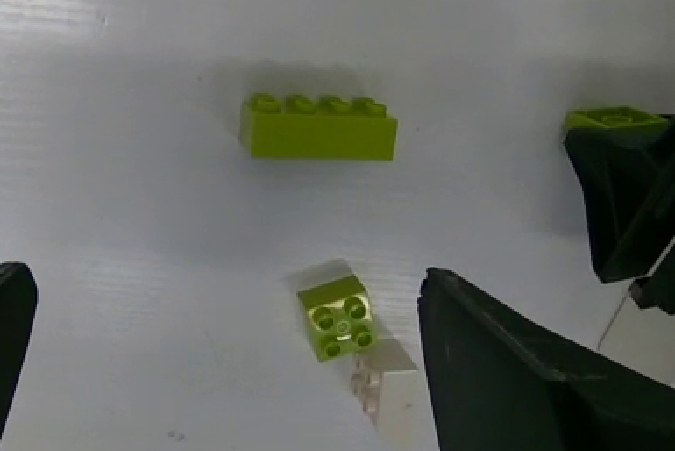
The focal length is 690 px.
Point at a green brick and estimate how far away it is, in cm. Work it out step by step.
Location: (335, 307)
Edge pixels: (329, 283), (348, 352)
Size in pixels = √((348 − 329)² + (352 − 283)²) = 72 px
Physical size ≈ 3.5 cm
Distance = focal length × physical size ÷ size in pixels = 690 × 3.5 ÷ 72 = 33.5 cm
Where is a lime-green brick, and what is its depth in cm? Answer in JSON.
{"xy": [591, 118], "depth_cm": 32.8}
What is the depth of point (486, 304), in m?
0.116
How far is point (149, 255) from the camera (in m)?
0.328
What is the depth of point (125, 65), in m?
0.300
